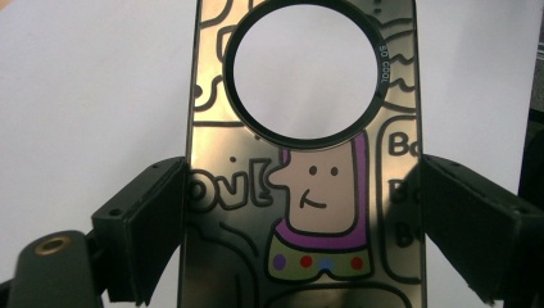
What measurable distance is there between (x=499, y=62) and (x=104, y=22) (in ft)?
1.17

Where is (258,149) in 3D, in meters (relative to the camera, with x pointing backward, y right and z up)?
(-0.082, -0.004, 0.001)

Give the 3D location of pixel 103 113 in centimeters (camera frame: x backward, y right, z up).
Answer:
(-22.5, -13.7, 3.3)

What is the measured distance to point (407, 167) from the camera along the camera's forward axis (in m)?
0.08

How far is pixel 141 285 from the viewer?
2.50 inches

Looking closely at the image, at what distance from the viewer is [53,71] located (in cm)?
25.2

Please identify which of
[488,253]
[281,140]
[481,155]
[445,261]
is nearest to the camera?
[488,253]

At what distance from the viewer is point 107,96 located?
0.23m

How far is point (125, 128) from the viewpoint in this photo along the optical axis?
0.22 m

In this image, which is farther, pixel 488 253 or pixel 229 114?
pixel 229 114

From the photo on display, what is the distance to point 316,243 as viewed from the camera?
77 millimetres

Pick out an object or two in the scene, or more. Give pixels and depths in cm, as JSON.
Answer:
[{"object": "phone case", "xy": [308, 193], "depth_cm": 7.9}]

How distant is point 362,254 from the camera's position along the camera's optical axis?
2.99 inches

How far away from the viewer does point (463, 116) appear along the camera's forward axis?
19.7 centimetres

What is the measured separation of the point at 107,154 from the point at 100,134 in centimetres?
2.1

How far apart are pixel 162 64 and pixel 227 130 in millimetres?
193

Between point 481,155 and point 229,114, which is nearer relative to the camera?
point 229,114

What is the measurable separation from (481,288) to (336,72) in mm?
188
